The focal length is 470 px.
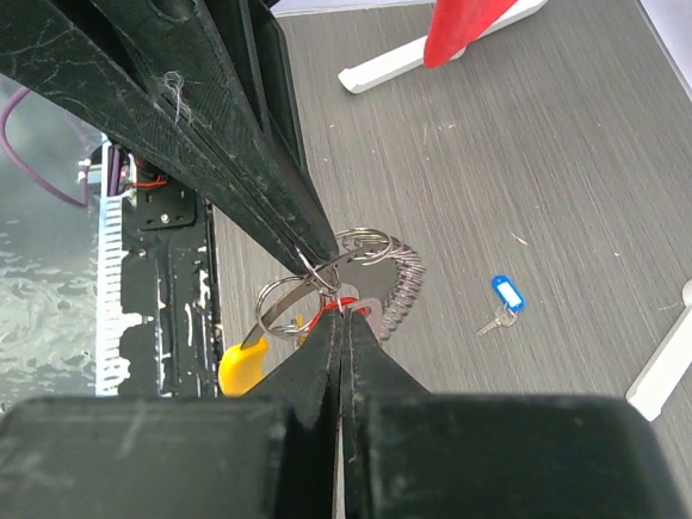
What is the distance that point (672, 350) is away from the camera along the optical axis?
514 mm

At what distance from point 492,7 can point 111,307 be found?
0.54 m

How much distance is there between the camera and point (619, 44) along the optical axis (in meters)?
0.72

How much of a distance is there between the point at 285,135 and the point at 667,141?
0.70 metres

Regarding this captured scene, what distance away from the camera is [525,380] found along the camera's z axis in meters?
0.52

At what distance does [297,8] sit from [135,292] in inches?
20.11

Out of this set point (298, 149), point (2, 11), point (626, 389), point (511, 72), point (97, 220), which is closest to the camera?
point (2, 11)

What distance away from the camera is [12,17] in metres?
0.08

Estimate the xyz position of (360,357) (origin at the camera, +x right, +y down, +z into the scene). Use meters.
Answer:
(0.003, 0.021, 0.100)

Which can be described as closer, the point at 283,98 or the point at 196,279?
the point at 283,98

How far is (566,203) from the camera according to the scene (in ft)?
1.99

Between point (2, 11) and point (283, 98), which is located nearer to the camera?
point (2, 11)

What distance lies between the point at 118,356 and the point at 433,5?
0.68 metres

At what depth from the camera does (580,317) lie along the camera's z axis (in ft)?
1.79

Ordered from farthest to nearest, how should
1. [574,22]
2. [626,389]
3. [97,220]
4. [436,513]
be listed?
[574,22] → [97,220] → [626,389] → [436,513]

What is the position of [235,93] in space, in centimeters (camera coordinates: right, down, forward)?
(-2.5, -3.7, 10.5)

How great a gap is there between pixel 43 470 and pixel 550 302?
58.6 cm

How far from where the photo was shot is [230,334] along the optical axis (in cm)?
52.6

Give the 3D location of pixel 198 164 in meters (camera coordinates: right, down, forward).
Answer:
(-0.035, -0.023, 0.113)

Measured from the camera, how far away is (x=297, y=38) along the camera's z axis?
707 millimetres

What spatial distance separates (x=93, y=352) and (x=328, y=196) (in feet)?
1.07

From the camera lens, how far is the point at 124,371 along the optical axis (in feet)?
1.66

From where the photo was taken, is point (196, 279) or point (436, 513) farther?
point (196, 279)
